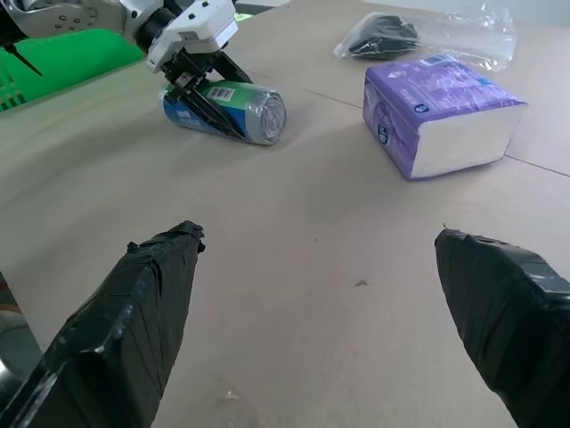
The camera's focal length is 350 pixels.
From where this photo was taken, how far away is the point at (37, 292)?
26.6 cm or so.
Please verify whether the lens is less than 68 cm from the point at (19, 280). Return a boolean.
true
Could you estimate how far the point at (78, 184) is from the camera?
About 36.3 cm.
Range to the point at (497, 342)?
About 7.1 cm from the camera.
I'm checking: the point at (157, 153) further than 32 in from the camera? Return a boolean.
false
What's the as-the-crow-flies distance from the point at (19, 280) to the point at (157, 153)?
Somewhere around 18.0 cm.
